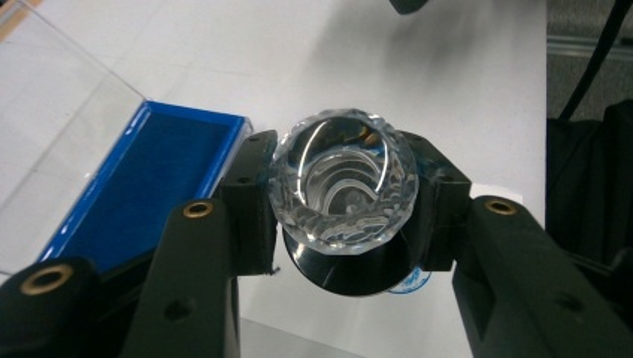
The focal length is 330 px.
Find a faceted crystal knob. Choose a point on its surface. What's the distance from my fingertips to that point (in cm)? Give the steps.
Where the fingertips would meet: at (331, 165), depth ≈ 10.8 cm
Faceted crystal knob: at (344, 170), depth ≈ 9.3 cm
Forward = object depth − fingertip depth = 9.3 − 10.8 = -1.5 cm
Right of the fingertips ≈ 0.3 cm
Down from the fingertips ≈ 0.2 cm
Total distance = √(forward² + right² + down²) = √((-1.5)² + 0.3² + 0.2²) = 1.5 cm
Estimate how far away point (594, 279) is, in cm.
6.8
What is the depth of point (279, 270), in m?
0.183
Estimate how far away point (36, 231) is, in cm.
21.8
